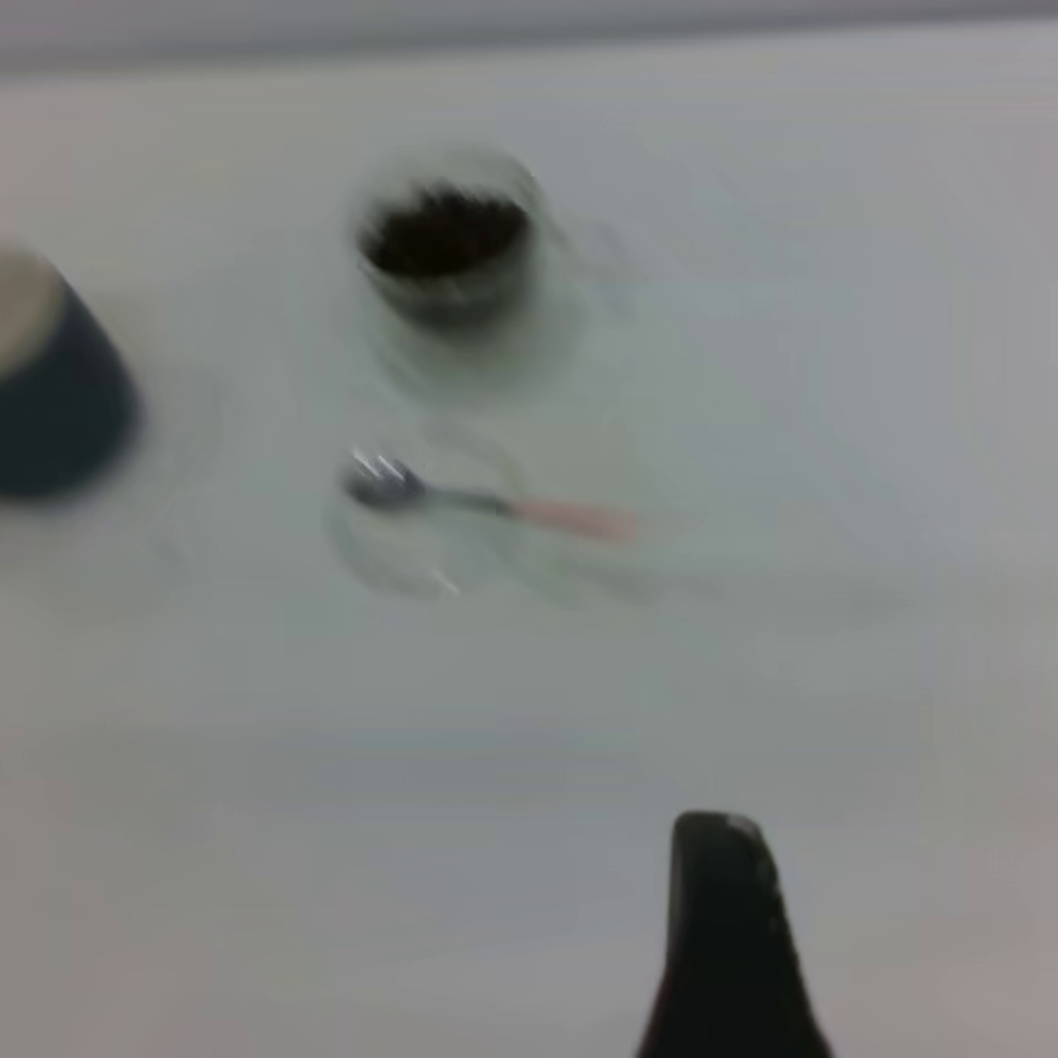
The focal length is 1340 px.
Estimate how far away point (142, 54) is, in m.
0.804
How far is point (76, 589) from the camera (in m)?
0.599
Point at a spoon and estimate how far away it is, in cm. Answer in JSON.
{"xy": [380, 483], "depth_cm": 60.4}
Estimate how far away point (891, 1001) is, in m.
0.456
